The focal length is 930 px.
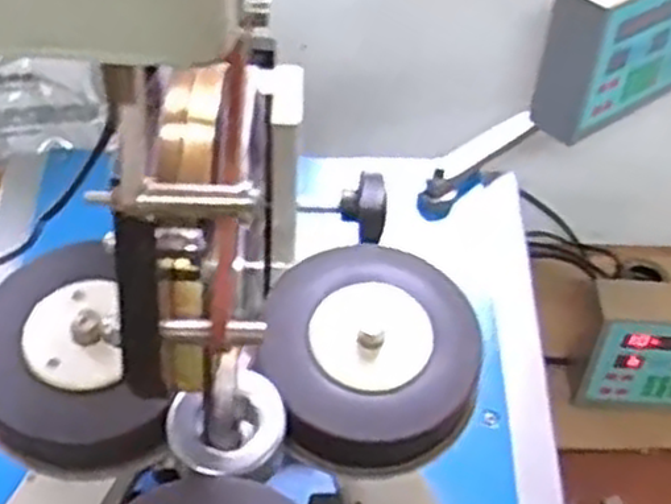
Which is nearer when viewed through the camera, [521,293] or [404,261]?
[404,261]

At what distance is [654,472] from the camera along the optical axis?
981mm

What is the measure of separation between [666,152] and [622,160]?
0.175 feet

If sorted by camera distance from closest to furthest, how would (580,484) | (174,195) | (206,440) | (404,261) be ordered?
(174,195) < (206,440) < (404,261) < (580,484)

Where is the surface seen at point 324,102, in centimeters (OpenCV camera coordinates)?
(-1.1, -16.6, 103.2)

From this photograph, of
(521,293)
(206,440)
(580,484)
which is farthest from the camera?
(580,484)

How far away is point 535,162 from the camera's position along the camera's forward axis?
120.5cm

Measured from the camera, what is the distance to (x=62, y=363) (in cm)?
52.9

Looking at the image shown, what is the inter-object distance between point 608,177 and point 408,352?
2.384 ft

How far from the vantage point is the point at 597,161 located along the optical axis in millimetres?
1179

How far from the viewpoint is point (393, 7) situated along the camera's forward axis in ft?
3.203

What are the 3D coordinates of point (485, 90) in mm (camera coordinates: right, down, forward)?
(162, -174, 996)

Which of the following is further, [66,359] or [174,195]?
[66,359]

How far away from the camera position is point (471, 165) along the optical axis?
0.899m

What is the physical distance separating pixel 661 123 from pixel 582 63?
13.85 inches

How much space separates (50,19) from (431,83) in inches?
32.21

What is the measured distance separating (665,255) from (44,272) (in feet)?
2.755

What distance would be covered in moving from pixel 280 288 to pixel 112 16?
360 millimetres

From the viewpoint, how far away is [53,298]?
0.549 m

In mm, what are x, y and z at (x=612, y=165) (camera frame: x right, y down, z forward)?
(353, -110, 1173)

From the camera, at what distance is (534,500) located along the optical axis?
0.718 m

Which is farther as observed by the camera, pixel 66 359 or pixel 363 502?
pixel 363 502

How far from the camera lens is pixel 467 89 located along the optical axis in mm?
1001
